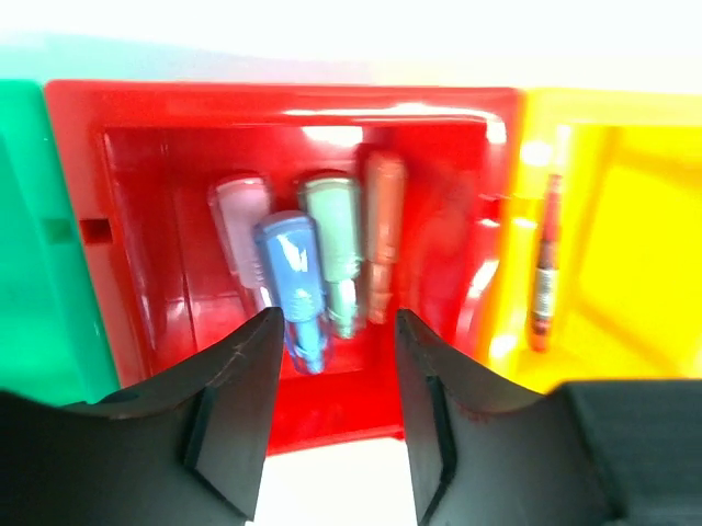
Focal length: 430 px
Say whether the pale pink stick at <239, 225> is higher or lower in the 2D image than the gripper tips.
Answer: higher
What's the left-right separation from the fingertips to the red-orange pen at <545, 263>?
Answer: right: 10.3 cm
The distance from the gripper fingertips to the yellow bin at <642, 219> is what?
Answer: 16.5 cm
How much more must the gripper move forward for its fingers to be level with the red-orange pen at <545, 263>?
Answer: 5.7 cm
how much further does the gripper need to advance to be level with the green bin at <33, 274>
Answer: 2.8 cm
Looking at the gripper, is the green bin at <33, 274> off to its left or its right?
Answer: left
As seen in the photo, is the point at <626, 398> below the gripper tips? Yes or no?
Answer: yes
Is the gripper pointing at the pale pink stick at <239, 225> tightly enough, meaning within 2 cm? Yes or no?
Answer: no
